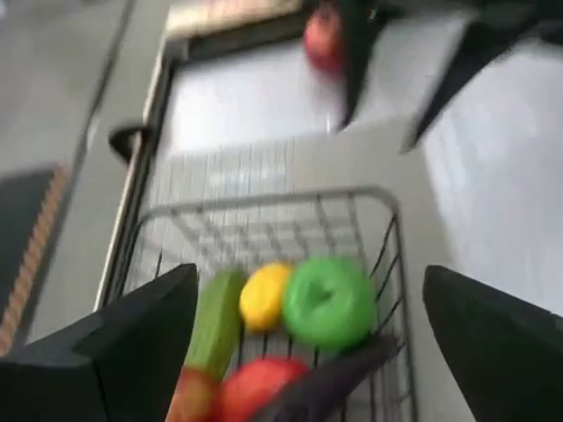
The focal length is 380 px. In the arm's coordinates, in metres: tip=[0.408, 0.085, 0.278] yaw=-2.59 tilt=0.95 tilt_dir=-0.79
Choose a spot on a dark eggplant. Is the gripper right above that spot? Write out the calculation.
Dark eggplant: at (314, 394)
Spot straight below the gripper: (383, 393)
Offset right in the picture ≈ -0.040 m
Offset up in the picture ≈ -0.008 m
Picture right, in the arm's axes = (cos(yaw), sin(yaw)) = (cos(-2.59), sin(-2.59)) = (-0.852, -0.524)
Picture up, in the arm's axes = (-sin(yaw), cos(yaw)) = (0.524, -0.852)
Move = offset right · picture right + offset up · picture up = -0.040 · (-0.852, -0.524) + (-0.008) · (0.524, -0.852) = (0.030, 0.028) m
Target = tip + move = (0.408, 0.085) + (0.030, 0.028) = (0.438, 0.113) m
Length of the move = √(0.030² + 0.028²) = 0.041 m
Lined up (within 0.02 m)? 0.041 ≥ 0.02, so no
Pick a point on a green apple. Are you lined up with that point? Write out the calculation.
Green apple: at (327, 304)
Spot straight below the gripper: (383, 393)
Offset right in the picture ≈ -0.028 m
Offset up in the picture ≈ 0.057 m
Picture right, in the arm's axes = (cos(yaw), sin(yaw)) = (cos(-2.59), sin(-2.59)) = (-0.852, -0.524)
Picture up, in the arm's axes = (-sin(yaw), cos(yaw)) = (0.524, -0.852)
Move = offset right · picture right + offset up · picture up = -0.028 · (-0.852, -0.524) + 0.057 · (0.524, -0.852) = (0.054, -0.034) m
Target = tip + move = (0.408, 0.085) + (0.054, -0.034) = (0.462, 0.051) m
Length of the move = √(0.054² + (-0.034)²) = 0.064 m
Lined up (within 0.02 m)? 0.064 ≥ 0.02, so no
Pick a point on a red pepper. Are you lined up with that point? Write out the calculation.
Red pepper: at (255, 385)
Spot straight below the gripper: (383, 393)
Offset right in the picture ≈ -0.092 m
Offset up in the picture ≈ 0.003 m
Picture right, in the arm's axes = (cos(yaw), sin(yaw)) = (cos(-2.59), sin(-2.59)) = (-0.852, -0.524)
Picture up, in the arm's axes = (-sin(yaw), cos(yaw)) = (0.524, -0.852)
Move = offset right · picture right + offset up · picture up = -0.092 · (-0.852, -0.524) + 0.003 · (0.524, -0.852) = (0.080, 0.046) m
Target = tip + move = (0.408, 0.085) + (0.080, 0.046) = (0.488, 0.131) m
Length of the move = √(0.080² + 0.046²) = 0.092 m
Lined up (within 0.02 m)? 0.092 ≥ 0.02, so no
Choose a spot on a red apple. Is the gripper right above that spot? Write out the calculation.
Red apple: at (323, 42)
Spot straight below the gripper: (383, 393)
Offset right in the picture ≈ -0.009 m
Offset up in the picture ≈ 0.372 m
Picture right, in the arm's axes = (cos(yaw), sin(yaw)) = (cos(-2.59), sin(-2.59)) = (-0.852, -0.524)
Picture up, in the arm's axes = (-sin(yaw), cos(yaw)) = (0.524, -0.852)
Move = offset right · picture right + offset up · picture up = -0.009 · (-0.852, -0.524) + 0.372 · (0.524, -0.852) = (0.203, -0.312) m
Target = tip + move = (0.408, 0.085) + (0.203, -0.312) = (0.611, -0.227) m
Length of the move = √(0.203² + (-0.312)²) = 0.372 m
Lined up (within 0.02 m)? 0.372 ≥ 0.02, so no
